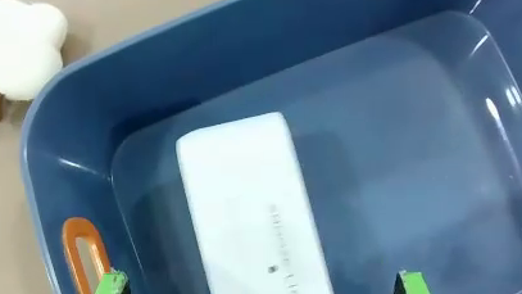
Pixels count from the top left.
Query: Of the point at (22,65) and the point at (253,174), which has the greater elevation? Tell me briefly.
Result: It's the point at (253,174).
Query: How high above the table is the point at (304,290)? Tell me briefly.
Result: It's 8.4 centimetres up.
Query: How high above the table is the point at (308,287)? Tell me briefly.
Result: It's 8.4 centimetres up.
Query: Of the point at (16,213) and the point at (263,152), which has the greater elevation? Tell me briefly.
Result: The point at (263,152) is higher.
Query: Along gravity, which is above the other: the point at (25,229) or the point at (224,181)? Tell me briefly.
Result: It's the point at (224,181).
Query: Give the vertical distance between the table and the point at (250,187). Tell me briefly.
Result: Its height is 8.4 centimetres.
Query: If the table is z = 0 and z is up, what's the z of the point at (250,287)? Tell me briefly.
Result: It's 8.4 centimetres up.
